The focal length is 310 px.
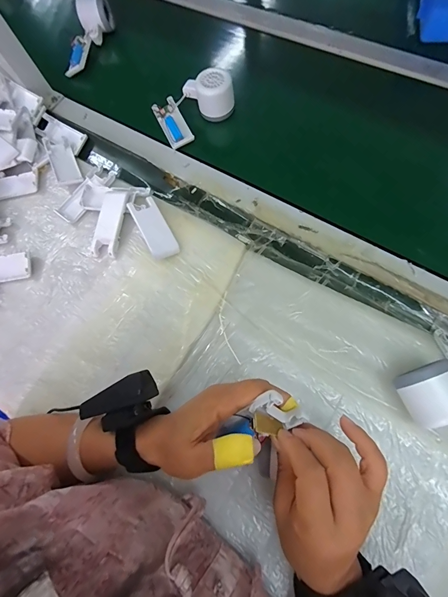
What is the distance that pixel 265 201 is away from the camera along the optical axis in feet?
1.496

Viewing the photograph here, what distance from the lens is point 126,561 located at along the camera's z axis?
22.8 cm

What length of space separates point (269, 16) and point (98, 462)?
0.746 m

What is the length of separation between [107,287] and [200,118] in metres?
0.330

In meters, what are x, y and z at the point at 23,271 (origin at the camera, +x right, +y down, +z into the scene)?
(-0.289, -0.039, 0.450)

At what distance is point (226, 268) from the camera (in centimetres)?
42.2

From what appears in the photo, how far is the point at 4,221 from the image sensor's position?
18.96 inches

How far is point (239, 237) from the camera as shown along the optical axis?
1.433 ft

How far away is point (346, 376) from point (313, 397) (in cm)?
4.6

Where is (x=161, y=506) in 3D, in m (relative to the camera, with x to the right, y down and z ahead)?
(-0.058, 0.193, 0.290)

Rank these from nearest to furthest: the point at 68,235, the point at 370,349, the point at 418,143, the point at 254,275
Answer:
the point at 370,349 < the point at 254,275 < the point at 68,235 < the point at 418,143

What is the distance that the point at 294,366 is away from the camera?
1.246 feet

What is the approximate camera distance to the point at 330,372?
0.371 m

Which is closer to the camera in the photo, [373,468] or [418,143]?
[373,468]

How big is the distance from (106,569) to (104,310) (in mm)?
278

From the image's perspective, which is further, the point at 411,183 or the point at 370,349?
the point at 411,183

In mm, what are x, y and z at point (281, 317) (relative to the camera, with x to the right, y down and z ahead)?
(74, 24, 400)

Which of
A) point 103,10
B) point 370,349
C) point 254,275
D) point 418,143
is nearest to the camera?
point 370,349

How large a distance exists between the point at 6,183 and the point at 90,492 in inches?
19.54

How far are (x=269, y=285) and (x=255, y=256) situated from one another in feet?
0.148

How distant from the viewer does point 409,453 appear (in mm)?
331

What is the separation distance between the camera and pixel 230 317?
40.5cm

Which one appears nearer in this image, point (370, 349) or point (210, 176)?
point (370, 349)
